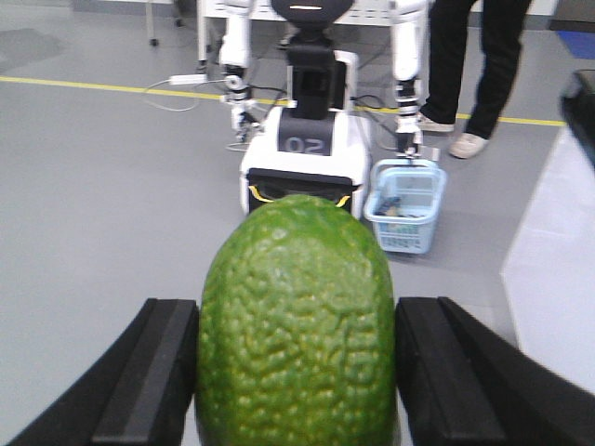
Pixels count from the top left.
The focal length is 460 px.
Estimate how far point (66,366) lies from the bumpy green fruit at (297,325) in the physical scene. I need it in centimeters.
Somewhere around 151.2 centimeters.
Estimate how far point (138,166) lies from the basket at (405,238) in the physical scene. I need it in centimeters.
Somewhere around 134.3 centimeters.
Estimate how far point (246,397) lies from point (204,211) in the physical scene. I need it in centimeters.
Somewhere around 188.7 centimeters.
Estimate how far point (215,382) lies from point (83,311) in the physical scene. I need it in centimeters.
Somewhere around 161.6 centimeters.
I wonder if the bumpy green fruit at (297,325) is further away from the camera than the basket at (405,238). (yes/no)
No
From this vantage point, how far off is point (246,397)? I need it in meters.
0.098 meters.
